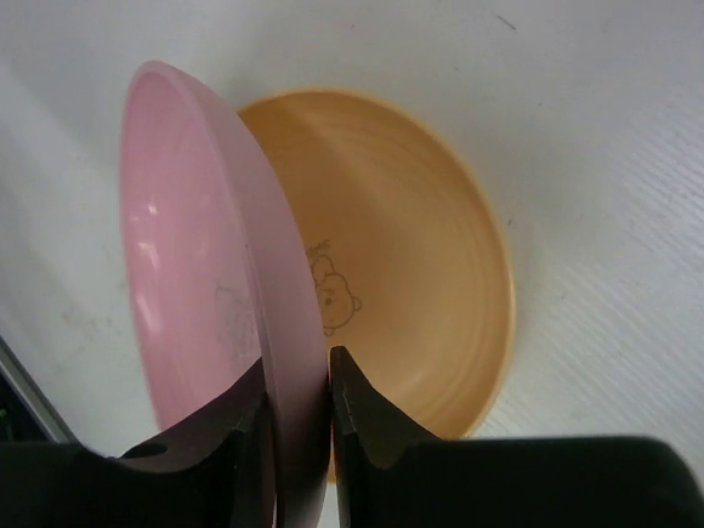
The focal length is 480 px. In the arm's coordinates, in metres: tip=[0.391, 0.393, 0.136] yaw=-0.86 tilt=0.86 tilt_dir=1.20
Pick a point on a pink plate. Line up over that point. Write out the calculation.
Pink plate: at (250, 279)
Going straight down, the gripper lands at: (409, 307)
Offset right in the picture ≈ 0.011 m (measured in the arm's xy plane; from this camera angle, the point appears left of the landing spot)
Offset up in the picture ≈ 0.029 m
Picture right, in the arm's axes = (cos(yaw), sin(yaw)) = (cos(-0.86), sin(-0.86)) = (0.652, -0.758)
Picture up, in the arm's axes = (-sin(yaw), cos(yaw)) = (0.758, 0.652)
Move = offset right × picture right + offset up × picture up = 0.011 × (0.652, -0.758) + 0.029 × (0.758, 0.652) = (0.029, 0.011) m
Target = tip + move = (0.391, 0.393) + (0.029, 0.011) = (0.420, 0.404) m
Length of the move = √(0.029² + 0.011²) = 0.031 m
Lined up before the move (within 0.02 m)? 0.031 ≥ 0.02, so no
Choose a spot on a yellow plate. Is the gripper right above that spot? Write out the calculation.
Yellow plate: at (409, 261)
Going straight down, the gripper lands at: (409, 307)
Offset right in the picture ≈ 0.000 m
Offset up in the picture ≈ 0.023 m
Picture right, in the arm's axes = (cos(yaw), sin(yaw)) = (cos(-0.86), sin(-0.86)) = (0.652, -0.758)
Picture up, in the arm's axes = (-sin(yaw), cos(yaw)) = (0.758, 0.652)
Move = offset right × picture right + offset up × picture up = 0.000 × (0.652, -0.758) + 0.023 × (0.758, 0.652) = (0.017, 0.015) m
Target = tip + move = (0.391, 0.393) + (0.017, 0.015) = (0.408, 0.408) m
Length of the move = √(0.017² + 0.015²) = 0.023 m
Lined up (within 0.02 m)? 0.023 ≥ 0.02, so no
